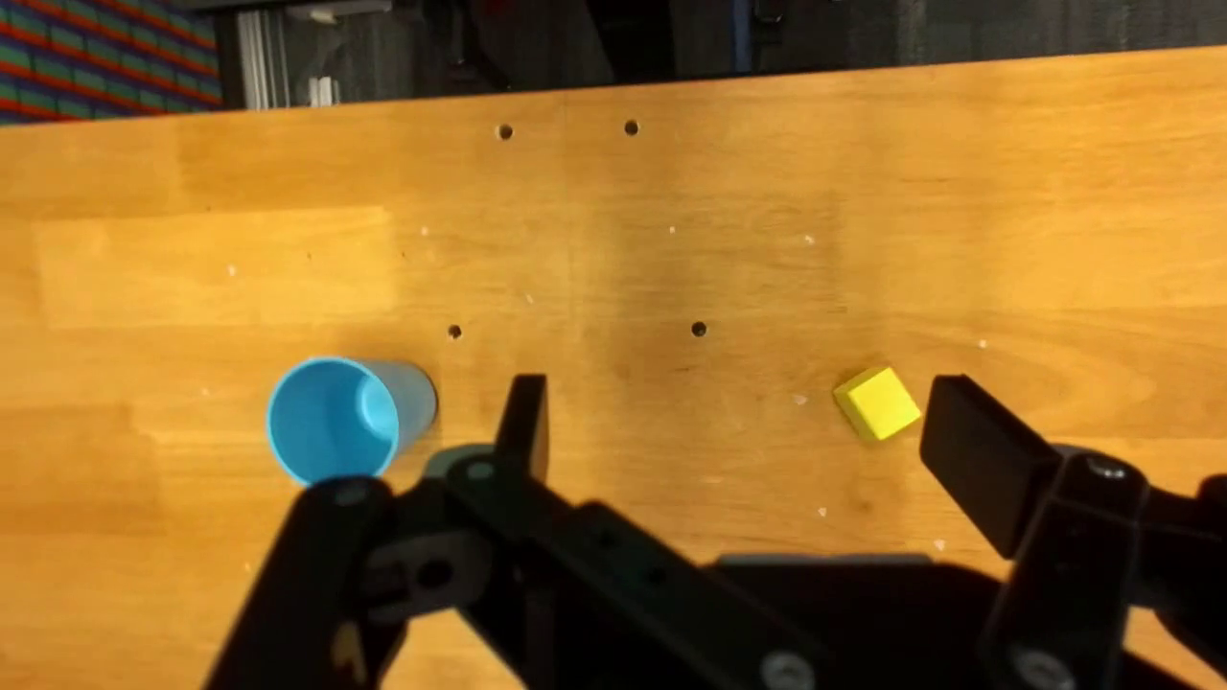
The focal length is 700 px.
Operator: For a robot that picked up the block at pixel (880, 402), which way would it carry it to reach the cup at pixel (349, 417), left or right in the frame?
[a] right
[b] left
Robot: b
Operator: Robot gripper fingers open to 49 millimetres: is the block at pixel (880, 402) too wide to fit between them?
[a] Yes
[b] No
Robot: b
